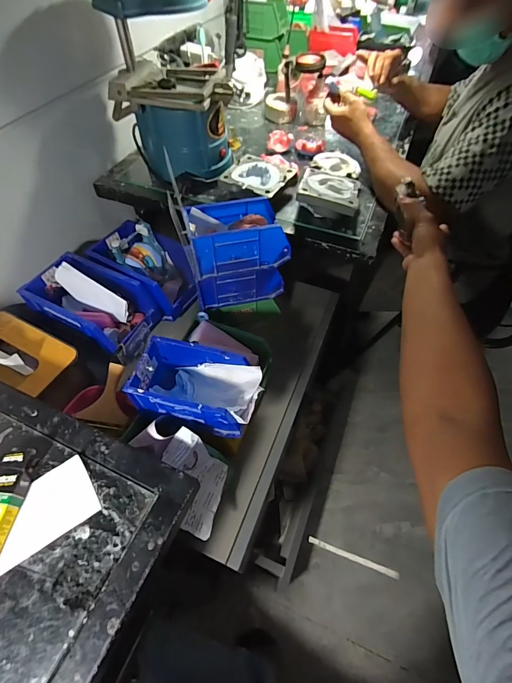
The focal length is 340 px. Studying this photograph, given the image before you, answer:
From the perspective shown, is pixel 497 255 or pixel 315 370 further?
pixel 315 370

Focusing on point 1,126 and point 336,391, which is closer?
point 1,126

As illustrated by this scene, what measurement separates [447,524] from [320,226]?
1.825ft

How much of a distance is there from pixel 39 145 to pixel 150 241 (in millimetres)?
268

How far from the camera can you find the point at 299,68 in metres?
0.838

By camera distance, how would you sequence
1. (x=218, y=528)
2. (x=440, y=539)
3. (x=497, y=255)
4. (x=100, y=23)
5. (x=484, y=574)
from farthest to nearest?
(x=497, y=255) > (x=100, y=23) > (x=218, y=528) > (x=440, y=539) > (x=484, y=574)

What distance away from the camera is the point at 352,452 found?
113.7 centimetres

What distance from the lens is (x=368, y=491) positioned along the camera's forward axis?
1.060 m

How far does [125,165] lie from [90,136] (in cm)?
8.6

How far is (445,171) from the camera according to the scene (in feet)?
1.983

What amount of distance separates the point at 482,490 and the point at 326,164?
67.3 cm

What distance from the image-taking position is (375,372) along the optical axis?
1.213 metres

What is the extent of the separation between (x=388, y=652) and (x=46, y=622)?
0.920 meters

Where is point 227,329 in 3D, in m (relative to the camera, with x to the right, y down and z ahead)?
(-0.054, -0.023, 0.637)

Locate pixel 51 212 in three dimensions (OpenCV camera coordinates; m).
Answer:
(-0.441, -0.278, 0.723)

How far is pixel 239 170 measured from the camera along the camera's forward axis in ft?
2.277

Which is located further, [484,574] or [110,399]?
[110,399]

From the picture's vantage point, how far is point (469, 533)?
0.891ft

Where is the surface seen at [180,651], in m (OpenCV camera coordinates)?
(-0.145, 0.598, 0.646)

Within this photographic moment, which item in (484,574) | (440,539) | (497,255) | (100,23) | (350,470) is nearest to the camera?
(484,574)

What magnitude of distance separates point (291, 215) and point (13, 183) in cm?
53.6

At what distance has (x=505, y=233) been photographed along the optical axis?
2.672 feet

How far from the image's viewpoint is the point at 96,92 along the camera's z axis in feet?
2.337
